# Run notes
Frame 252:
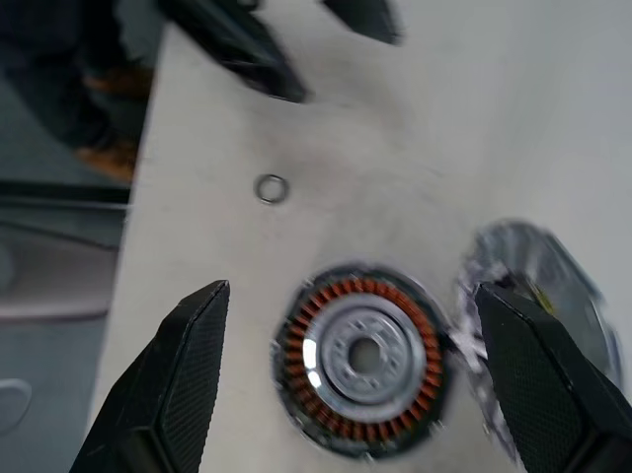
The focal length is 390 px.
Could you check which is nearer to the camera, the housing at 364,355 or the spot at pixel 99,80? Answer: The housing at 364,355
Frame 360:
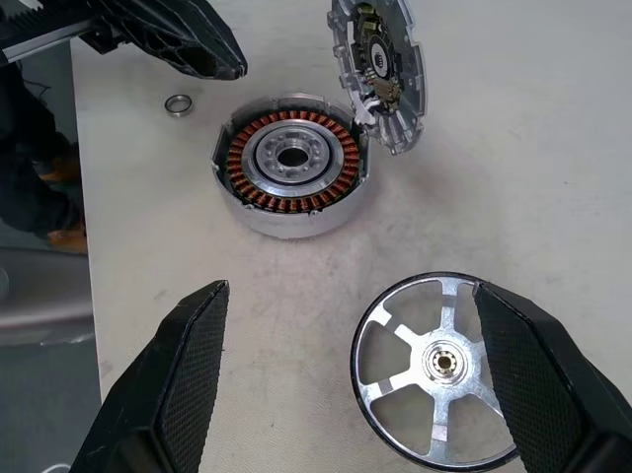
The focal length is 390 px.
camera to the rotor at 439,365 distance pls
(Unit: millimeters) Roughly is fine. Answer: Around 166 millimetres
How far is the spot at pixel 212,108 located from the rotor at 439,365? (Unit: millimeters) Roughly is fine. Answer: Around 200 millimetres
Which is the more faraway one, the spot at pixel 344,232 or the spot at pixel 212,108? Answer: The spot at pixel 212,108
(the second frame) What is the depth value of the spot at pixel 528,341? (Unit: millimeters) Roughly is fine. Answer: Around 77 millimetres
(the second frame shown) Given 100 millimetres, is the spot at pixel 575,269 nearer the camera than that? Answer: No
